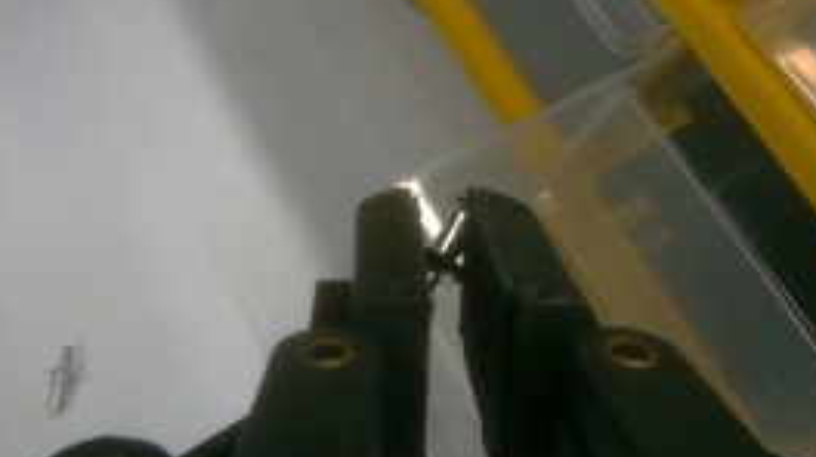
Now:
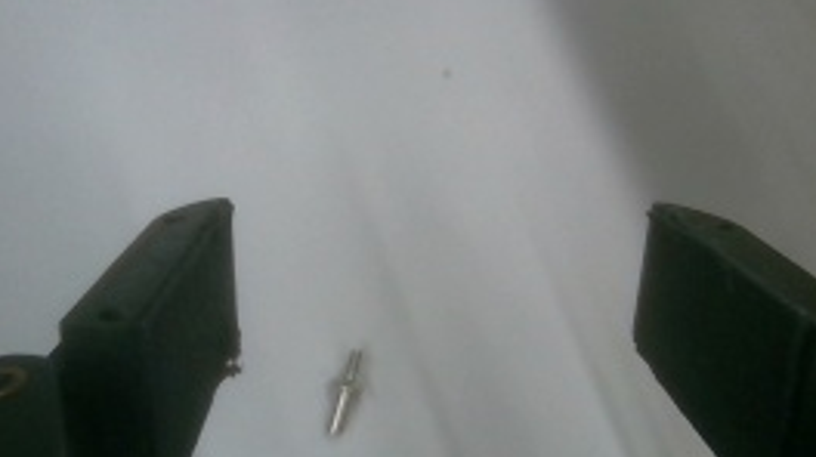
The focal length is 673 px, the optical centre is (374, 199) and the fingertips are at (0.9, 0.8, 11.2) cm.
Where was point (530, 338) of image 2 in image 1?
[210, 320]
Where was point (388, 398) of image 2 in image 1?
[101, 379]
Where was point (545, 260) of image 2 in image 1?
[221, 263]
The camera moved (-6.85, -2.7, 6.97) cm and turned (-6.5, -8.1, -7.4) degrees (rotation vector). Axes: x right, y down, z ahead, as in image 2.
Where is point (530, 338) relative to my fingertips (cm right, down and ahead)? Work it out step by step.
Same point in image 1: (210, 320)
Lens distortion: small
With the camera's turn undone = (210, 320) rotated by (6.5, 8.1, 7.4) degrees = (301, 225)
Parallax in x = 301 - 530 = -229 px
Pixels from centre = 301 - 374 = -73 px
Depth = (focal length · move right - pixels from centre · move ahead) / parallax = (673 · (-6.85) - (-73) · 6.97) / (-229) = (-4610.05 - (-508.81)) / (-229) = -4101.24 / (-229) = 17.9 cm
Right of the camera = (x - centre x) · depth / focal length = (530 - 374) · 17.9 / 673 = 4.1 cm
Down from the camera = (y - centre y) · depth / focal length = (338 - 199) · 17.9 / 673 = 3.7 cm
Offset = (right, down, depth) - fingertips = (4.1, 3.7, 17.9) - (0.9, 0.8, 11.2) = (3.2, 2.9, 6.7) cm
If I closed now, would that point be between the fingertips? no
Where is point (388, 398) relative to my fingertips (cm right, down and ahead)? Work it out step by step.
Same point in image 1: (101, 379)
Lens distortion: small
With the camera's turn undone = (101, 379) rotated by (6.5, 8.1, 7.4) degrees = (196, 265)
Parallax in x = 196 - 388 = -192 px
Pixels from centre = 196 - 374 = -178 px
Depth = (focal length · move right - pixels from centre · move ahead) / parallax = (673 · (-6.85) - (-178) · 6.97) / (-192) = (-4610.05 - (-1240.66)) / (-192) = -3369.39 / (-192) = 17.5 cm
Right of the camera = (x - centre x) · depth / focal length = (388 - 374) · 17.5 / 673 = 0.4 cm
Down from the camera = (y - centre y) · depth / focal length = (398 - 199) · 17.5 / 673 = 5.2 cm
Offset = (right, down, depth) - fingertips = (0.4, 5.2, 17.5) - (0.9, 0.8, 11.2) = (-0.5, 4.4, 6.3) cm
If I closed now, would that point be between the fingertips? no
